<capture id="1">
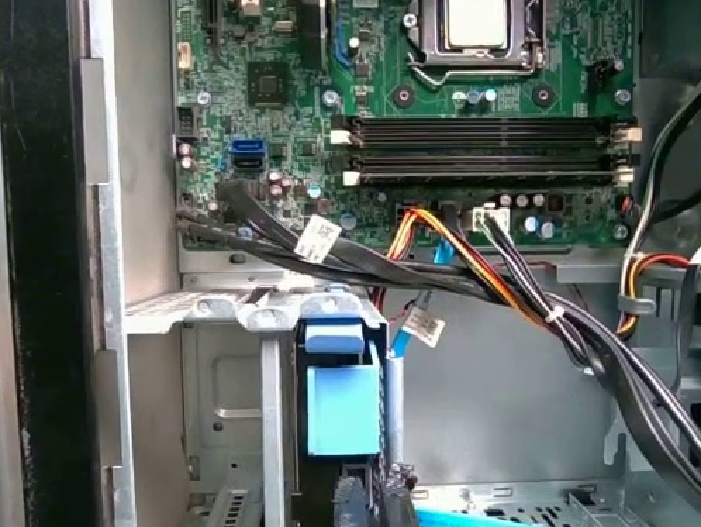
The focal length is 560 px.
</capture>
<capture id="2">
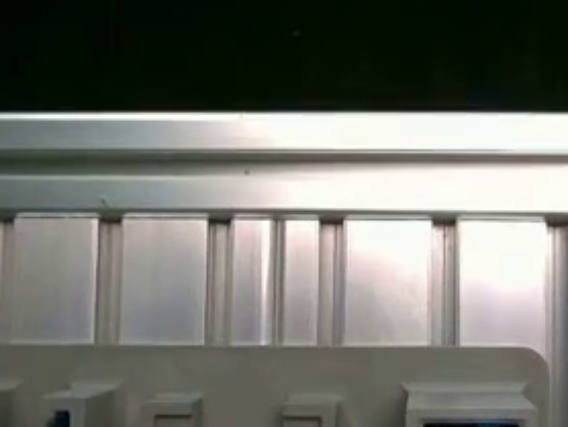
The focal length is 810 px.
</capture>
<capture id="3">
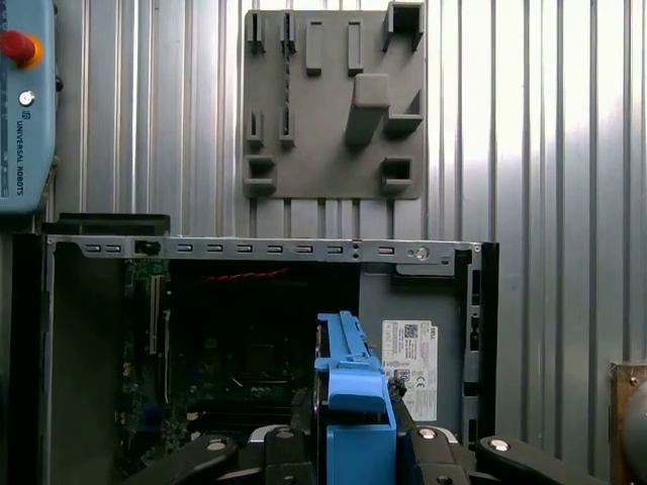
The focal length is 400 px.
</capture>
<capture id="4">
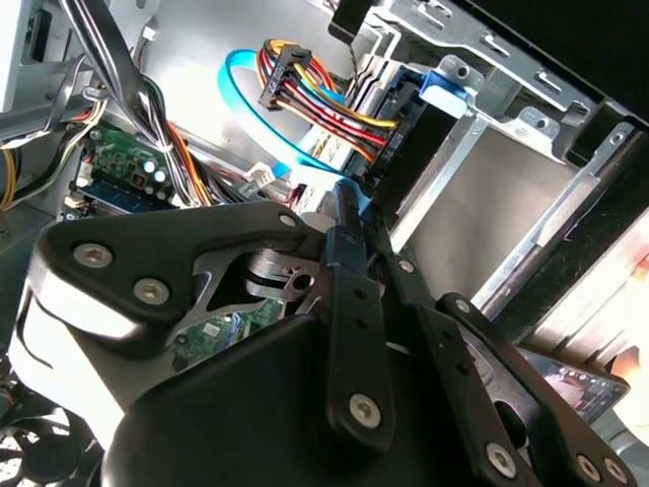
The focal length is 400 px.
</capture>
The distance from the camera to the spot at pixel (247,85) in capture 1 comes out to 0.293 m.
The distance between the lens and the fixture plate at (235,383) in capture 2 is 0.275 m.
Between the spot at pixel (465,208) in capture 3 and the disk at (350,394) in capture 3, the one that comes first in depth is the disk at (350,394) in capture 3.
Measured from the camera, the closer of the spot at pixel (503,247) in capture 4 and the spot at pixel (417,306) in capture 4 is the spot at pixel (417,306) in capture 4.
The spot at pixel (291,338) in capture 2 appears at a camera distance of 0.280 m.
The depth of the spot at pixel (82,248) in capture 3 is 0.291 m.
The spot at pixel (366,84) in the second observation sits 1.040 m from the camera.
